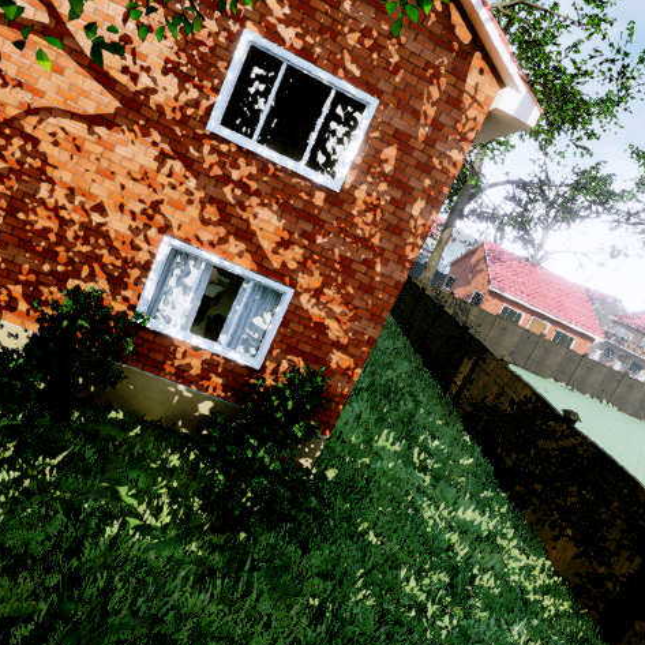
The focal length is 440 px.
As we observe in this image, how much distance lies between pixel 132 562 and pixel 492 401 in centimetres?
932

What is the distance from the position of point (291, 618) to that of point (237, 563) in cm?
88

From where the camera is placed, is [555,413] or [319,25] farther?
[555,413]

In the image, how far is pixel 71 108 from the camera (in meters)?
5.97

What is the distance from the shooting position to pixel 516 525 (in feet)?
28.3

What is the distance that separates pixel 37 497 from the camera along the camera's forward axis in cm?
512

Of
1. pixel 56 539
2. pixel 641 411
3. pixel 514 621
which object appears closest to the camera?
pixel 56 539

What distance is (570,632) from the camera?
21.4 ft

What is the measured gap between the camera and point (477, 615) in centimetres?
610

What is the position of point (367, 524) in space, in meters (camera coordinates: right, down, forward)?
(0.71, 3.03, 6.80)

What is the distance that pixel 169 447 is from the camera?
680 centimetres

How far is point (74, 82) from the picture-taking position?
5.88 metres

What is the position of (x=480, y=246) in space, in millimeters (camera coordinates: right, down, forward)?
(13983, -6772, 36861)

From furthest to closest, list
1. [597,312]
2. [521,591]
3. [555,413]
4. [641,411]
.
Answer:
[597,312] > [641,411] > [555,413] > [521,591]

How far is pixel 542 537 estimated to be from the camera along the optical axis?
27.3 ft

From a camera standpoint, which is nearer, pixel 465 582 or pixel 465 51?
pixel 465 51

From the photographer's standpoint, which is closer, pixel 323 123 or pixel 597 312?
pixel 323 123

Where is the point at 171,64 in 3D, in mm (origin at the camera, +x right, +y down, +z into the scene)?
(-1997, -3448, 5811)

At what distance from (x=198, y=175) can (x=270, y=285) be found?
1.86m

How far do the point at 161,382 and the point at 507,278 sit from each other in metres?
31.3

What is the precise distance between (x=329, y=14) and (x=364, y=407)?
7822mm

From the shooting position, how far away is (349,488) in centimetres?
737

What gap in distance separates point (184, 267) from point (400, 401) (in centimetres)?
729
